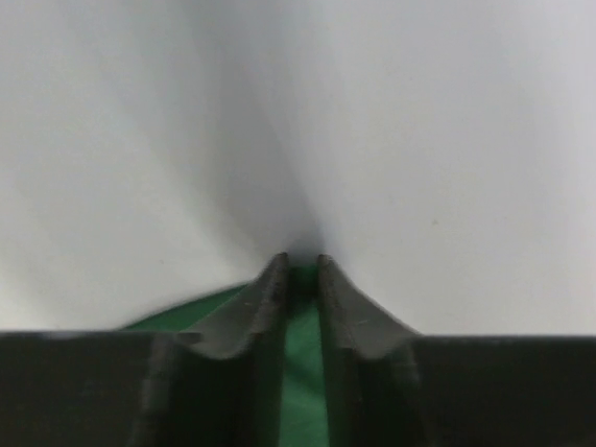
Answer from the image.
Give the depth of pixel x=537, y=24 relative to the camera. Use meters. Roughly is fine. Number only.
0.11
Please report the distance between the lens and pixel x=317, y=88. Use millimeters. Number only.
121
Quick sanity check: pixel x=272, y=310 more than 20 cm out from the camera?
No
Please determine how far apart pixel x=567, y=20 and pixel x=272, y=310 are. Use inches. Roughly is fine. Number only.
5
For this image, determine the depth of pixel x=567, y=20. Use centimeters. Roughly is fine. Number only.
11
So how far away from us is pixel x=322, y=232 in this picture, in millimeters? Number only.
145
